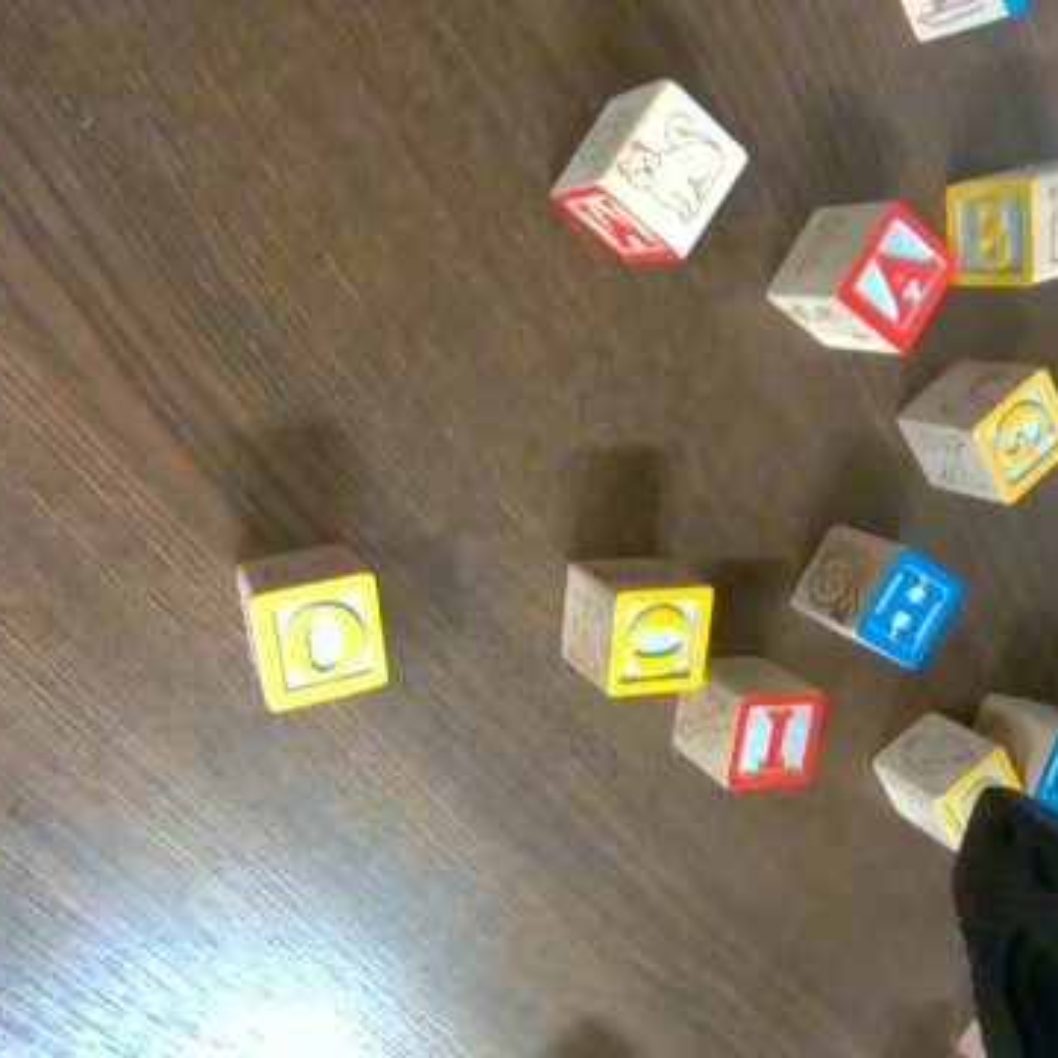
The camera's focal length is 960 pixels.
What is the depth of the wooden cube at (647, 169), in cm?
24.2
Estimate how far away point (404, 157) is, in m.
0.240
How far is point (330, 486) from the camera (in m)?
0.254
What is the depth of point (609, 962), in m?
0.322
